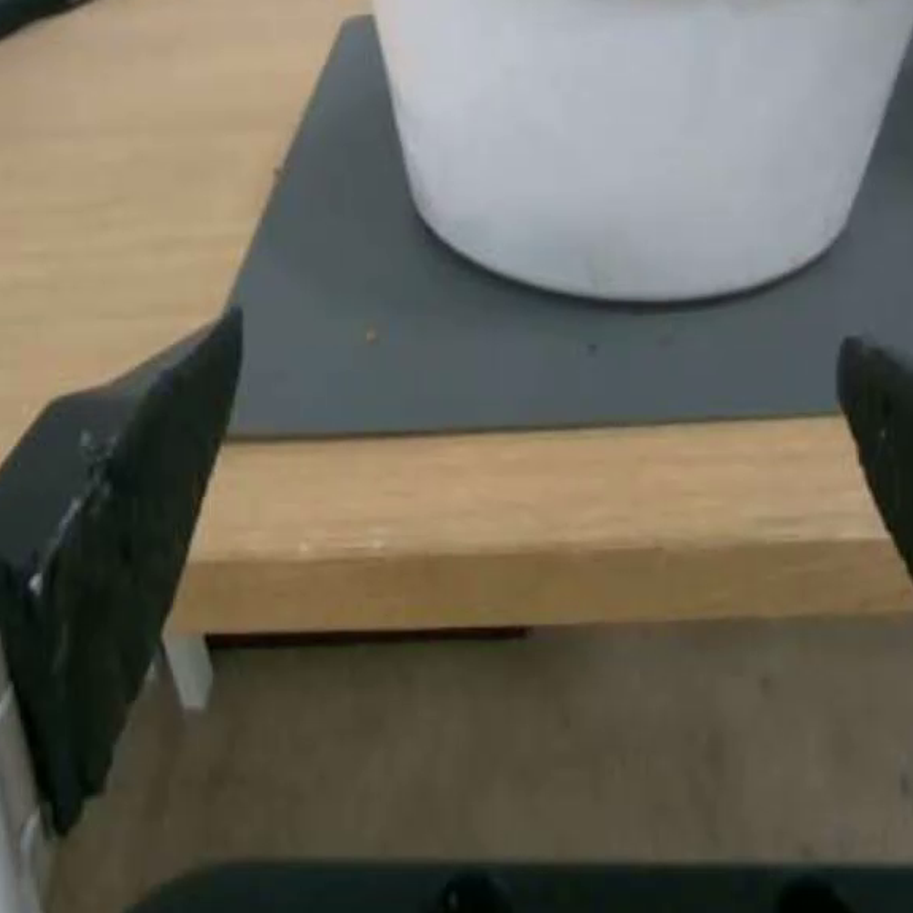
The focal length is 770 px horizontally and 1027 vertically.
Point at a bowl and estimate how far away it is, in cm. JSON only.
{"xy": [653, 73], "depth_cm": 22.9}
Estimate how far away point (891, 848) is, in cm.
92.0
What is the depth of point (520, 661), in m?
1.143
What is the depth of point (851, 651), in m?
1.129
